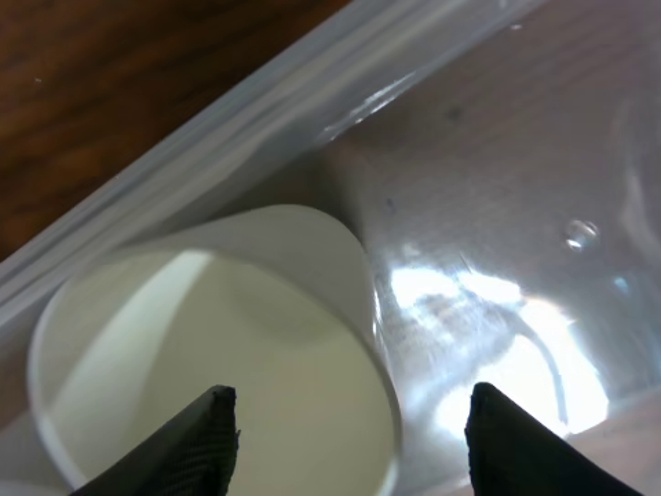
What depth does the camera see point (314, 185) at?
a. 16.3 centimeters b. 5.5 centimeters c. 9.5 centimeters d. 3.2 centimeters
a
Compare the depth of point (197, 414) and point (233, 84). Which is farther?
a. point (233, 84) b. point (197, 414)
a
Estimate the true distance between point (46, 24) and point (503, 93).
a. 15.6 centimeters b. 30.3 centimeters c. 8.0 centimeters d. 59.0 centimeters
a
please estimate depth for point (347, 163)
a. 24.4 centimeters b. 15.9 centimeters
b
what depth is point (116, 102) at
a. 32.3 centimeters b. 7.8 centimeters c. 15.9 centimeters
c
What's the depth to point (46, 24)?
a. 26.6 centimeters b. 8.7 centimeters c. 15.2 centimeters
c
